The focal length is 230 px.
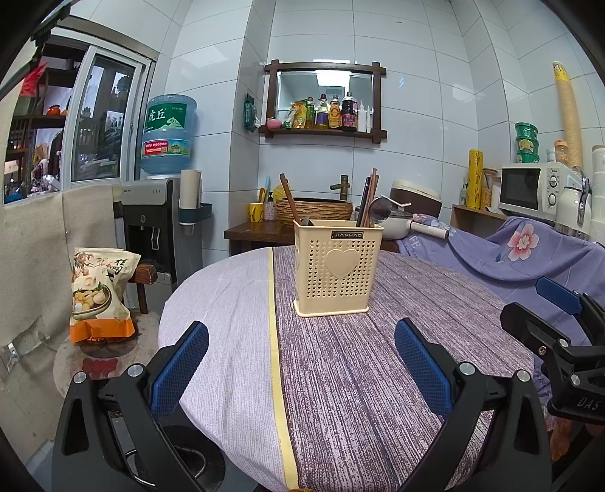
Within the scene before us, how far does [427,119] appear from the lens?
1142 millimetres

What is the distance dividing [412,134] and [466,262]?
88.9 cm

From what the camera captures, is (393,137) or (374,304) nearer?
(374,304)

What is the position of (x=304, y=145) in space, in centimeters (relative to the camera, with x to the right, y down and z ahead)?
(1.4, -67.0, 131.9)

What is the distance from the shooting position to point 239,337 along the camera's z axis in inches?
12.51

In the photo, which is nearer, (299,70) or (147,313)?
(147,313)

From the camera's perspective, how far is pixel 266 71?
1.175 m

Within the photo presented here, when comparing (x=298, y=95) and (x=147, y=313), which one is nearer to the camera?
(x=147, y=313)

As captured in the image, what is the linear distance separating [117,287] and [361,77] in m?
1.632

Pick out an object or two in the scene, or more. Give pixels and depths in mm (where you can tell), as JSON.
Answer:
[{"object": "snack bag", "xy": [100, 291]}, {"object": "cream perforated utensil holder", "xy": [334, 269], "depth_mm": 367}, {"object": "microwave", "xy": [529, 191]}, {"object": "round table", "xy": [359, 379], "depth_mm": 246}, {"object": "yellow band", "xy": [278, 359]}, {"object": "water dispenser", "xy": [159, 223]}]

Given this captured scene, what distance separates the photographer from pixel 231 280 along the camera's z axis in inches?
19.90

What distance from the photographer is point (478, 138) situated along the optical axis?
108.7 centimetres

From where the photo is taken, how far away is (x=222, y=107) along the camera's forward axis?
3.073 feet

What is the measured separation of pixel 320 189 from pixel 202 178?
0.697 m

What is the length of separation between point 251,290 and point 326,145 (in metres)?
1.142

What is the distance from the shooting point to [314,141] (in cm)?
130.4

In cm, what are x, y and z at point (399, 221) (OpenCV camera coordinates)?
(41.8, -14.2, 93.3)

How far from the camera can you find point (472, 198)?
3.527ft
